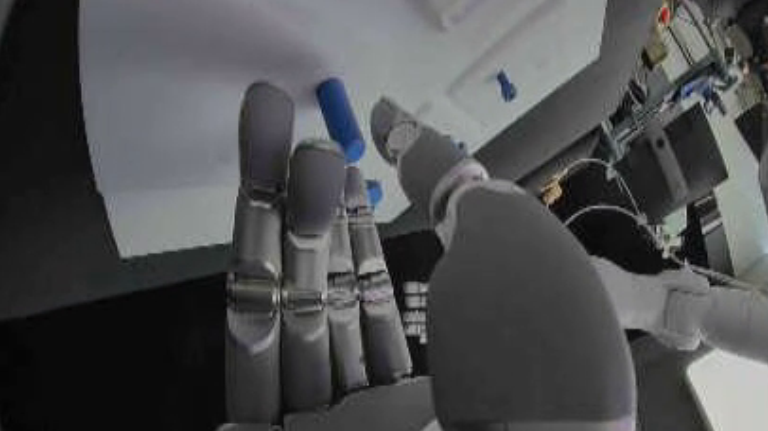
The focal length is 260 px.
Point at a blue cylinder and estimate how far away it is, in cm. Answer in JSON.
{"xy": [343, 125], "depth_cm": 12.0}
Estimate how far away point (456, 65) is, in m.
0.175
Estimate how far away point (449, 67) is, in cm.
17.5
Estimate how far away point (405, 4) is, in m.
0.114
